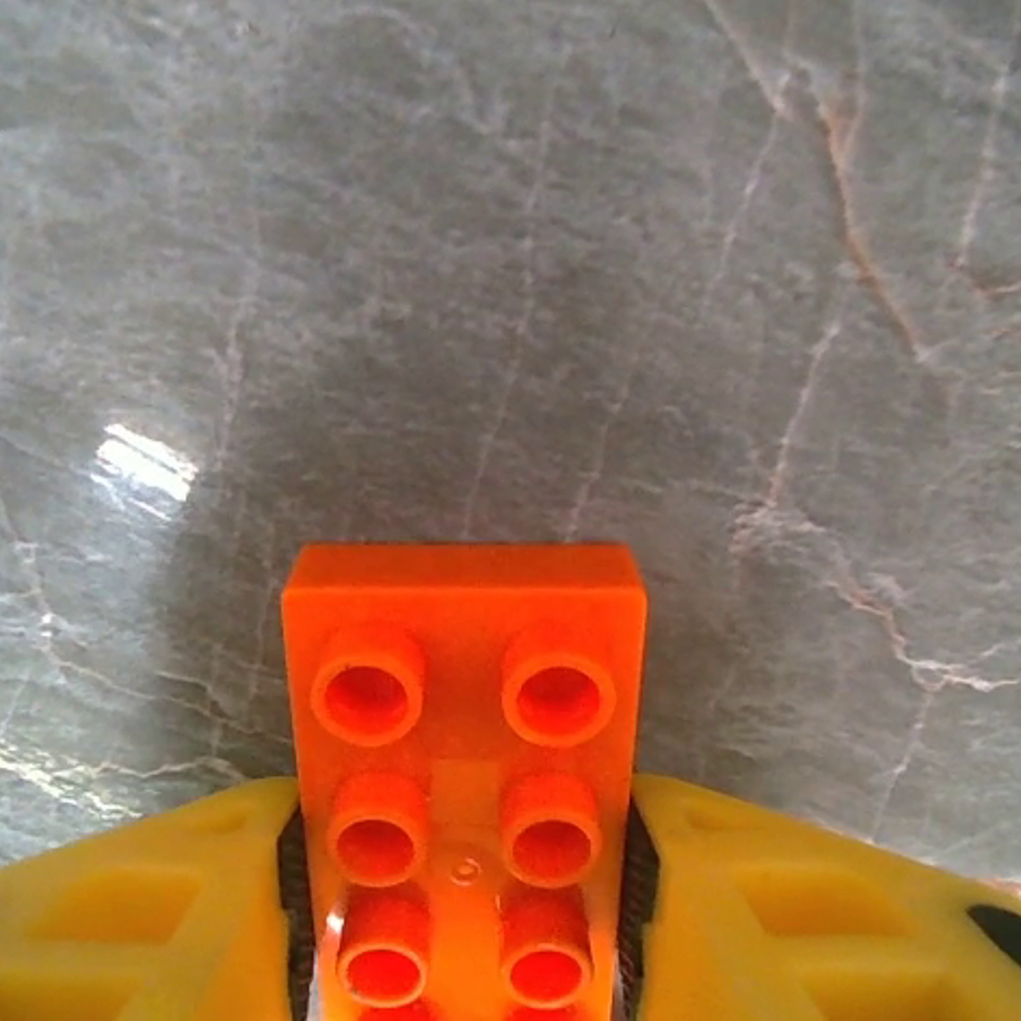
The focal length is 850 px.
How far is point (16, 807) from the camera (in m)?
0.094
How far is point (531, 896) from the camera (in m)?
0.084
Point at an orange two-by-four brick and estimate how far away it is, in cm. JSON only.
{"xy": [463, 675], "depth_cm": 7.5}
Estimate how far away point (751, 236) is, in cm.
7.0
